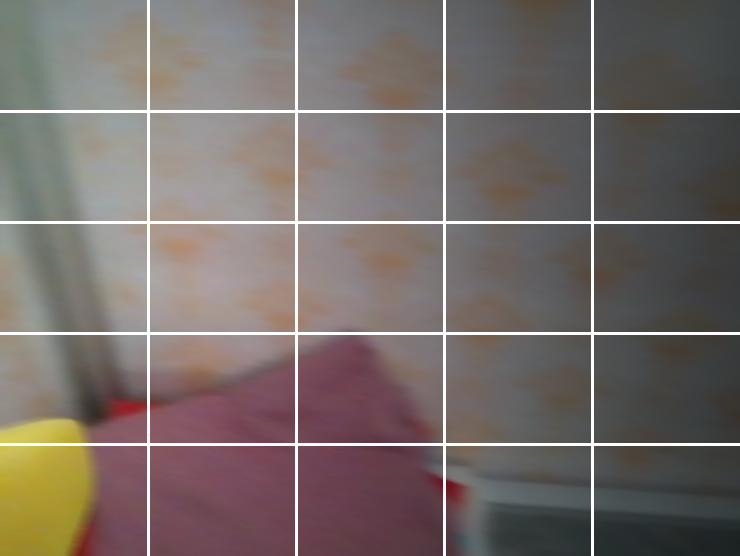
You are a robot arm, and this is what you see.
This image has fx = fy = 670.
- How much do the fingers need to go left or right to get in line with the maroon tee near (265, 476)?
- 0.104m to the left.
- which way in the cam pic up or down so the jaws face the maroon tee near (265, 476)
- Down.
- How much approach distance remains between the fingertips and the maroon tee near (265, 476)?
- Roughly 0.254m.
